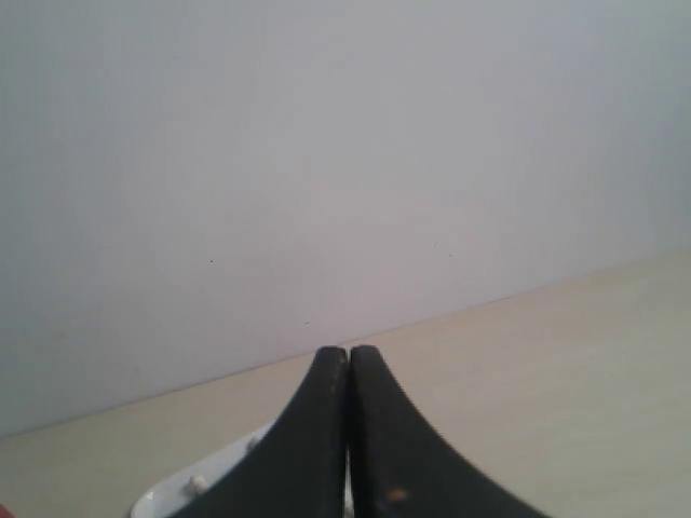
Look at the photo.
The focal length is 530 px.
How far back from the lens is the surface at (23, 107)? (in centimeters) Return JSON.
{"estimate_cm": 61.0}
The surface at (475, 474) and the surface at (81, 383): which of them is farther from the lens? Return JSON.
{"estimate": "surface at (81, 383)"}
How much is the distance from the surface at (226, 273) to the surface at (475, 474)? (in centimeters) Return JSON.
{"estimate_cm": 63.3}
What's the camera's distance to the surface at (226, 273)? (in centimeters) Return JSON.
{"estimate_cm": 68.1}
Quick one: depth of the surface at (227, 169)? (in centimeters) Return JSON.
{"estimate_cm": 63.8}
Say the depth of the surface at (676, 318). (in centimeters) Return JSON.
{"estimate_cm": 54.6}
